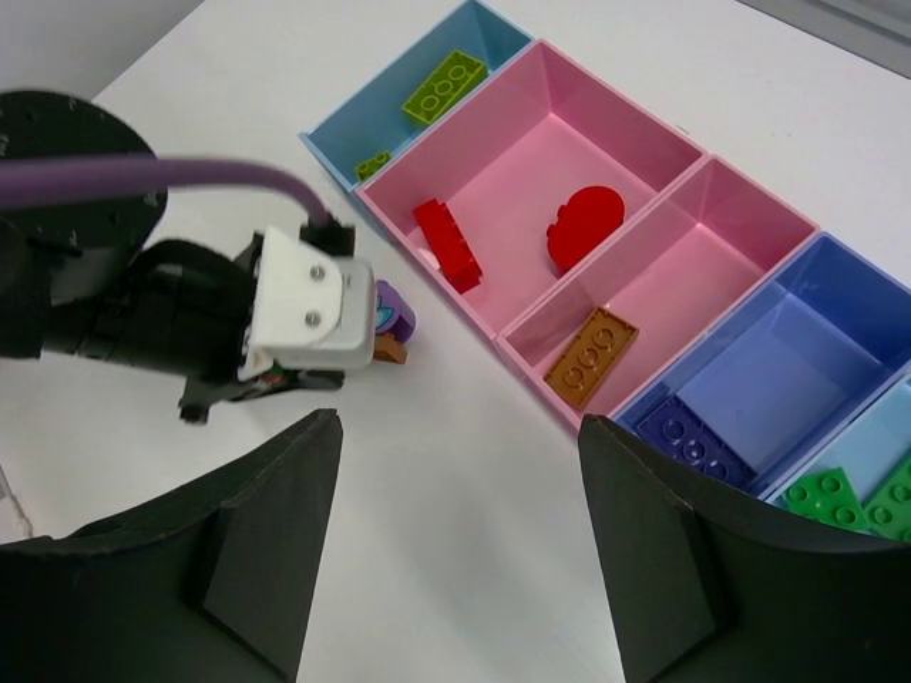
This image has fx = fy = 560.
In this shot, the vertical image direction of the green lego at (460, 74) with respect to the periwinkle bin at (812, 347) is up.
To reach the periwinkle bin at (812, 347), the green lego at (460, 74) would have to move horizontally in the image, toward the right.
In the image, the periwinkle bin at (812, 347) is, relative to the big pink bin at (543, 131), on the right.
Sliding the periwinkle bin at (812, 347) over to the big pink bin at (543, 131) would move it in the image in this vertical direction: up.
